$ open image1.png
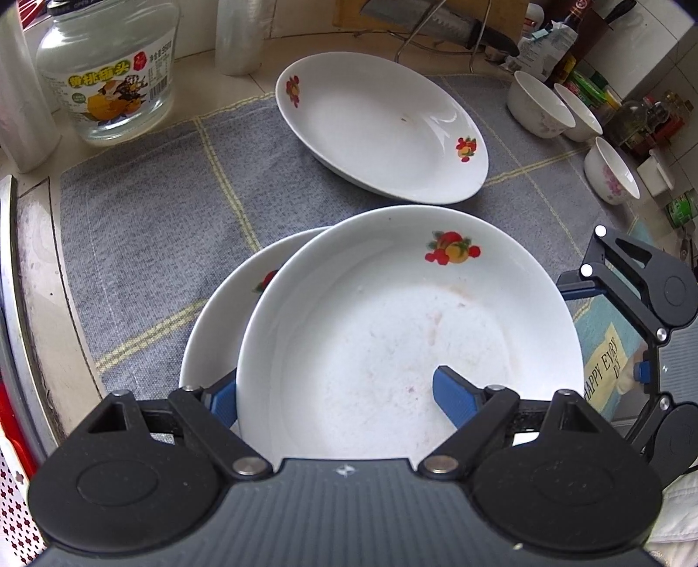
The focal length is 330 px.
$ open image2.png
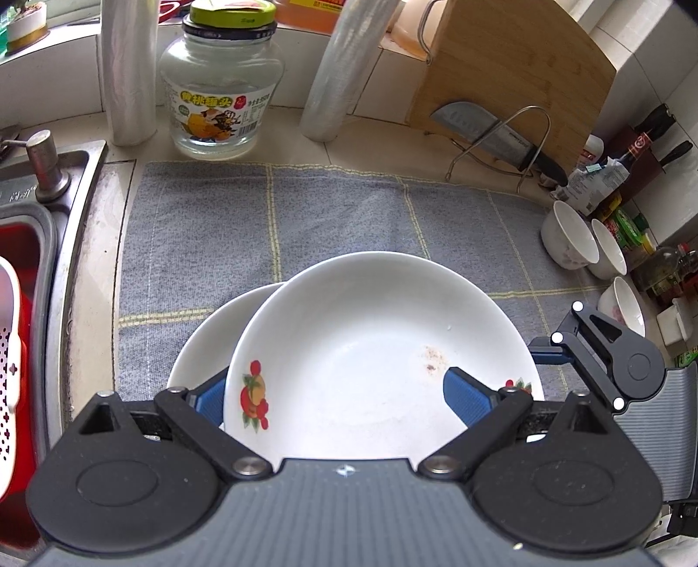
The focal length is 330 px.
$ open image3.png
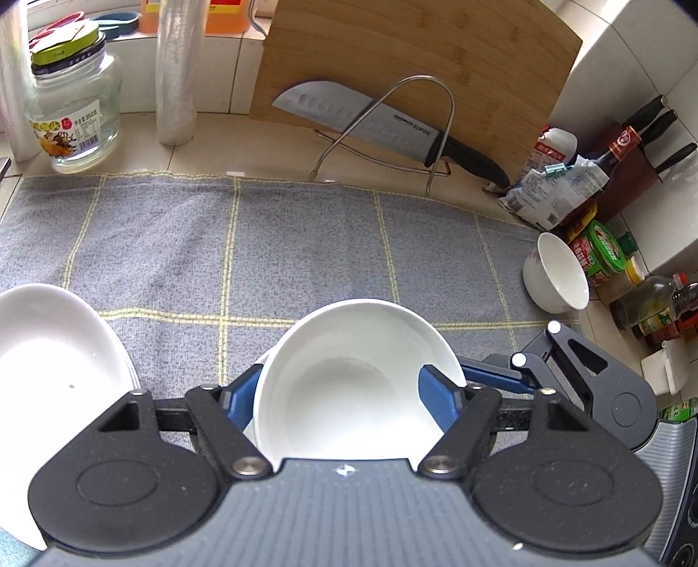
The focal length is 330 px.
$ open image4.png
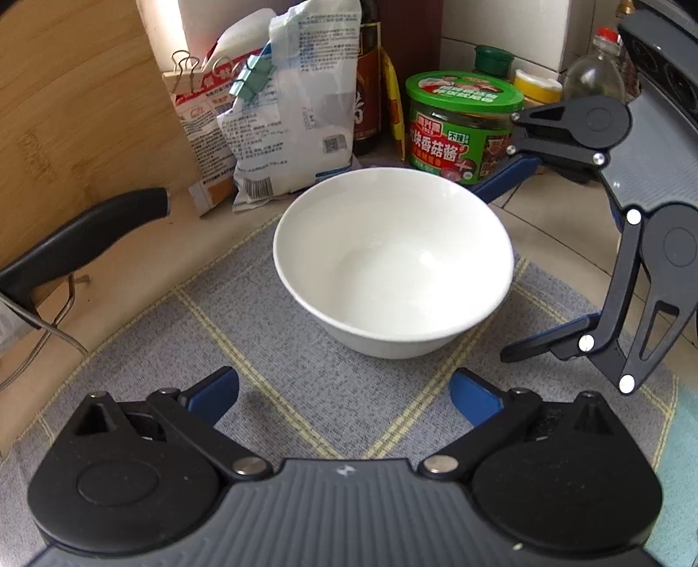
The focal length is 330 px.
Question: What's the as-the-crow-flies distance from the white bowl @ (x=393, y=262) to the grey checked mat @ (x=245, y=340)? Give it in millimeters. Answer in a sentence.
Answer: The distance separating the white bowl @ (x=393, y=262) and the grey checked mat @ (x=245, y=340) is roughly 97 mm.

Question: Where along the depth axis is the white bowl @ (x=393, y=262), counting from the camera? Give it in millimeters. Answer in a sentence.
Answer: The white bowl @ (x=393, y=262) appears at a camera distance of 190 mm.

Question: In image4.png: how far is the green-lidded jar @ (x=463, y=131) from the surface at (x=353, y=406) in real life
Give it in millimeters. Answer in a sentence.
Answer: Between the surface at (x=353, y=406) and the green-lidded jar @ (x=463, y=131), the distance is 205 mm.

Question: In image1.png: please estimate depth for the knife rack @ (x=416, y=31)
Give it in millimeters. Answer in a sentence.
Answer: The distance from the camera to the knife rack @ (x=416, y=31) is 259 mm.

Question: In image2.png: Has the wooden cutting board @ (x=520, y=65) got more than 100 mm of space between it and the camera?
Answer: yep

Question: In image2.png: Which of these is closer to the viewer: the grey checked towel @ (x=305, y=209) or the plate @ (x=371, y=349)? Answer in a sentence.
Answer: Of the grey checked towel @ (x=305, y=209) and the plate @ (x=371, y=349), nearest the camera position is the plate.

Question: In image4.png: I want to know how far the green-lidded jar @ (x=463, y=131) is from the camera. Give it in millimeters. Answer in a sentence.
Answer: The green-lidded jar @ (x=463, y=131) has a depth from the camera of 211 mm.

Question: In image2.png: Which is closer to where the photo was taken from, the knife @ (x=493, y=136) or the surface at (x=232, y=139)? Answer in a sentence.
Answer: Measured from the camera, the closer of the knife @ (x=493, y=136) and the surface at (x=232, y=139) is the surface at (x=232, y=139).

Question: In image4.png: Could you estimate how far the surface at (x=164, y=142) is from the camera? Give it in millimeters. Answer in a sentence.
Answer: Seen from the camera, the surface at (x=164, y=142) lies at a depth of 166 mm.

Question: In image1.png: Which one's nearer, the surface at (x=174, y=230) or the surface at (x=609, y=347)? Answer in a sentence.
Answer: Of the surface at (x=174, y=230) and the surface at (x=609, y=347), the shallower in depth is the surface at (x=174, y=230).

